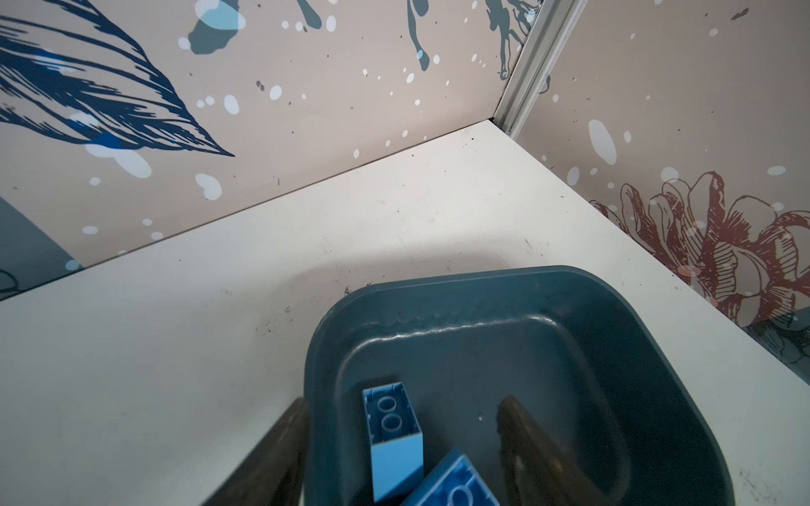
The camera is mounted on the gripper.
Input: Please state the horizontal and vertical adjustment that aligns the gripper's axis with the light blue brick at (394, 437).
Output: 0.004 m left and 0.084 m down
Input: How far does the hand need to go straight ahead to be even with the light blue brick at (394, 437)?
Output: 0.043 m
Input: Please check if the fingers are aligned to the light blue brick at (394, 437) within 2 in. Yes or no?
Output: no
